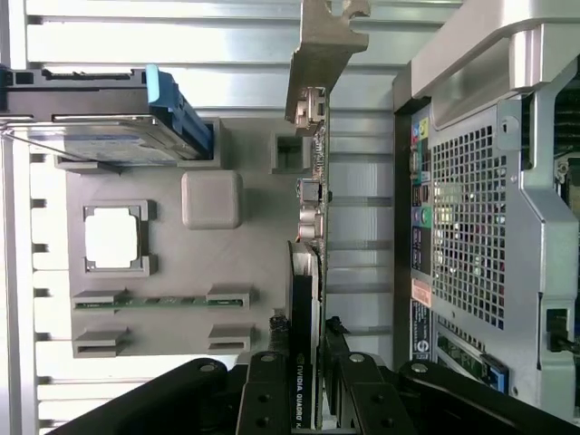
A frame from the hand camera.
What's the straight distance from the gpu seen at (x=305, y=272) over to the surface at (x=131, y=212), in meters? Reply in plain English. In the real scene, the gpu seen at (x=305, y=272) and the surface at (x=131, y=212) are separated by 0.216 m, point to point.
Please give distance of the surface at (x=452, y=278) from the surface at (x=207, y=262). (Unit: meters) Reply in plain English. Measured point to point, the surface at (x=452, y=278) and the surface at (x=207, y=262) are 0.199 m apart.
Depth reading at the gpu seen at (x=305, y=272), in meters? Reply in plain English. The depth at the gpu seen at (x=305, y=272) is 0.139 m.
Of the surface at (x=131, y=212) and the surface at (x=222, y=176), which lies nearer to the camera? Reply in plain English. Of the surface at (x=131, y=212) and the surface at (x=222, y=176), the lower depth value goes to the surface at (x=222, y=176).
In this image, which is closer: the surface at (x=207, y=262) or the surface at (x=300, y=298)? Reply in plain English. Comparing how far the surface at (x=207, y=262) and the surface at (x=300, y=298) are from the camera, the nearer is the surface at (x=300, y=298).
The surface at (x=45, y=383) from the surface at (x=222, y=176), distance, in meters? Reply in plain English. The estimated distance from the surface at (x=222, y=176) to the surface at (x=45, y=383) is 0.295 m.
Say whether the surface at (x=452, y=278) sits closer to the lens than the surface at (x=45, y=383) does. Yes
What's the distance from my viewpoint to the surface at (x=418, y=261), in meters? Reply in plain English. The depth at the surface at (x=418, y=261) is 0.298 m.
